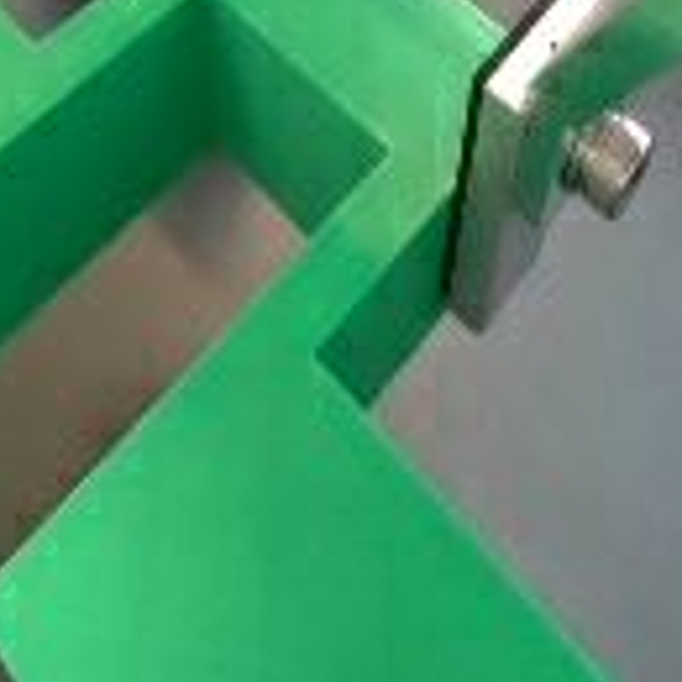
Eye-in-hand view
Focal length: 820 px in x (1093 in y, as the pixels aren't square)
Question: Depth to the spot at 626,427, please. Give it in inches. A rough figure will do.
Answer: Roughly 10 inches.

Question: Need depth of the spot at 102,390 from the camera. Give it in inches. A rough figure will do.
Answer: It's about 9 inches away.

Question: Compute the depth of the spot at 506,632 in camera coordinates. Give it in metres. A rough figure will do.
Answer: 0.10 metres, roughly.

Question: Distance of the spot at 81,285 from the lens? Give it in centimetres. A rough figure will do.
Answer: 24 centimetres, roughly.

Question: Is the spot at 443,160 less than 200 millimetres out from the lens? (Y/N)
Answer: Y.

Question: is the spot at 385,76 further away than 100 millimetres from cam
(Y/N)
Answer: Y.

